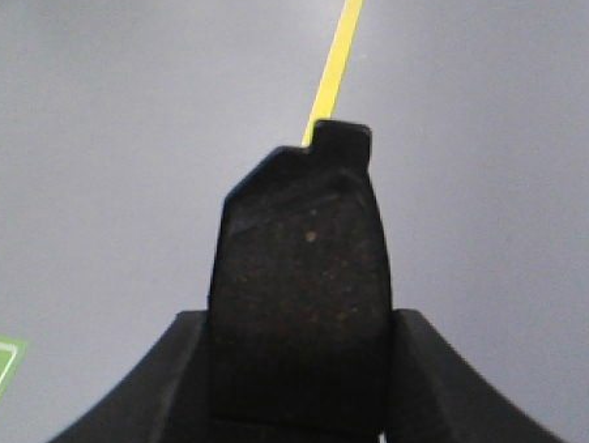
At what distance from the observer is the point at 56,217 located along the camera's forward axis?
5.105 ft

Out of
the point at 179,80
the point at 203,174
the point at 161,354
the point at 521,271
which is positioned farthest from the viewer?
the point at 179,80

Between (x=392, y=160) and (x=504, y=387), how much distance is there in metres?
0.594

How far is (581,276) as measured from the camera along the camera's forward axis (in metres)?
1.266

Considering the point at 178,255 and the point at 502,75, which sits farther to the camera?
the point at 502,75

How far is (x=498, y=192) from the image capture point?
1.418m

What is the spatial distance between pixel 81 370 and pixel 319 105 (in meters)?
0.848

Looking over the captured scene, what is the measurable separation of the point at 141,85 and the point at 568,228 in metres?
1.181

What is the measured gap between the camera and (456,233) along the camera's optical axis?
1367 mm

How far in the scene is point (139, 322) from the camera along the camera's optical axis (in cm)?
133.7

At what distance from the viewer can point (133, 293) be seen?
1.384 metres

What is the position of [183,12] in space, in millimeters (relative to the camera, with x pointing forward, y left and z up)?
(2024, 352, 664)

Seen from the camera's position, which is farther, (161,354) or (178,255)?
(178,255)

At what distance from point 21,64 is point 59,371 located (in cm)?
111.6

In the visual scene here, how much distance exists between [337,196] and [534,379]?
1147mm

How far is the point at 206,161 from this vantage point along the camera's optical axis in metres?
1.591

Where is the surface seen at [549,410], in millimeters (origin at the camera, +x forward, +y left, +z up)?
(1117, -434, -322)

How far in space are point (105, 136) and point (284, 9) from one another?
67.4 cm

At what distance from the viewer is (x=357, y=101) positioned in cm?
166.4

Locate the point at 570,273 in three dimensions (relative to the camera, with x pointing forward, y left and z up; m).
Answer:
(1.273, -0.540, -0.102)

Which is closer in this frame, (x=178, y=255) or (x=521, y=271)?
(x=521, y=271)

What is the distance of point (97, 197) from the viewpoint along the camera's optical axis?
1573 millimetres

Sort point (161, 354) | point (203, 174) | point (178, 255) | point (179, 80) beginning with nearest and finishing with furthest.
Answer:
point (161, 354) < point (178, 255) < point (203, 174) < point (179, 80)
